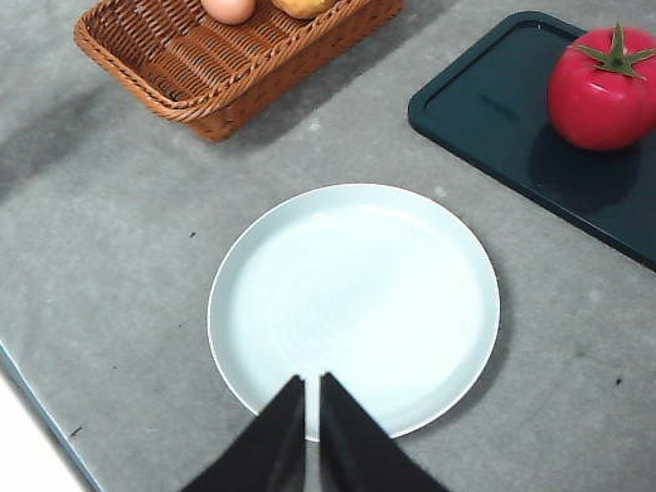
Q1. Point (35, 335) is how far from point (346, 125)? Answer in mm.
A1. 287

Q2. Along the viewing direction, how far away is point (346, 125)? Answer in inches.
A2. 18.5

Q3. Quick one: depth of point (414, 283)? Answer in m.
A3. 0.377

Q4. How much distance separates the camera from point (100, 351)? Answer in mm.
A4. 387

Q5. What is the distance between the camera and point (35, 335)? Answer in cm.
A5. 40.1

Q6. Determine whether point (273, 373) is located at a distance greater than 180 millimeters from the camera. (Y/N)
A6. Y

